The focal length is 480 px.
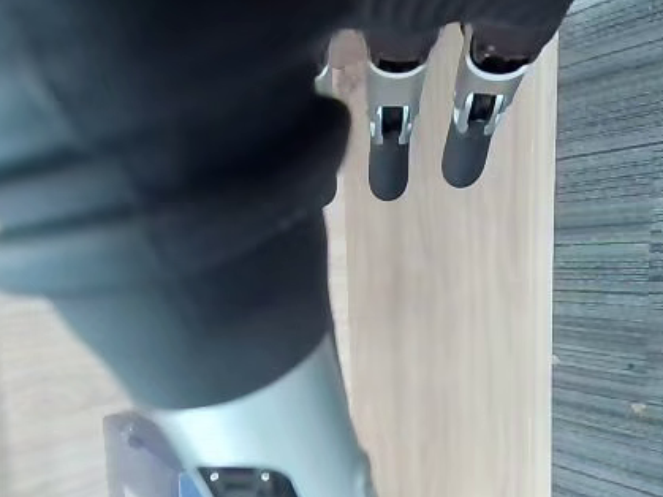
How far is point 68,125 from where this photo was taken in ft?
0.137

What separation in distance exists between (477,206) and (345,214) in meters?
0.260

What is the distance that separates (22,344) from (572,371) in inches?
27.31

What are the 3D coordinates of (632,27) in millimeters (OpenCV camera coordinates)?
(363, -265, 597)

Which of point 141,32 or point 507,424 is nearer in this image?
point 141,32

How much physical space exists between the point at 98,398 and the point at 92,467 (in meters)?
0.087

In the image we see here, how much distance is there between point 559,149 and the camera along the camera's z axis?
662mm

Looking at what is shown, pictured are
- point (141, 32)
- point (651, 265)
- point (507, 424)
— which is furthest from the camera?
point (507, 424)

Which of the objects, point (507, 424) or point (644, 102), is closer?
point (644, 102)

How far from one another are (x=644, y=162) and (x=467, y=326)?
11.98 inches

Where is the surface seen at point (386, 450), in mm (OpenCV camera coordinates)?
(97, 356, 808)

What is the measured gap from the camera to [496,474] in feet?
2.161

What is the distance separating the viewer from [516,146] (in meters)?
0.642

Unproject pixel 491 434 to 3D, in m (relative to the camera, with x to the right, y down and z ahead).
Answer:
(0.231, 0.270, 0.664)

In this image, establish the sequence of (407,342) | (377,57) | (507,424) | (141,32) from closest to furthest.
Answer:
(141,32), (377,57), (507,424), (407,342)

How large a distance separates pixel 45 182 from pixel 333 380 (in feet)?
0.132

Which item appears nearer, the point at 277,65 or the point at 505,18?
the point at 277,65

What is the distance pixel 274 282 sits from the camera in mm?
53

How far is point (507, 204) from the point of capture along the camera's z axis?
652 millimetres

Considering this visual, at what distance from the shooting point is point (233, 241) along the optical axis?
0.048 metres

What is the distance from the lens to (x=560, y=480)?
2.162 ft

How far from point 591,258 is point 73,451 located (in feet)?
2.300

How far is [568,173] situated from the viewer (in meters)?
0.653
